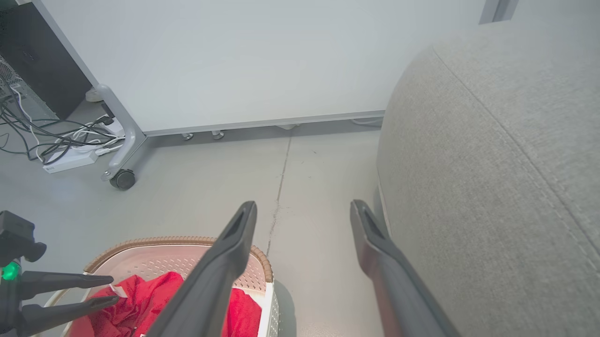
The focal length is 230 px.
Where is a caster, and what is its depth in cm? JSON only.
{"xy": [123, 179], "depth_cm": 67.1}
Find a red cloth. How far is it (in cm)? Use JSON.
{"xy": [154, 295], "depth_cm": 35.7}
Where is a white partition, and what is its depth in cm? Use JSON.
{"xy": [281, 61], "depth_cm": 56.4}
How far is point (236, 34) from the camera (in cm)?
52.3
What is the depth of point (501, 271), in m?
0.131
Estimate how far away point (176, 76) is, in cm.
60.2
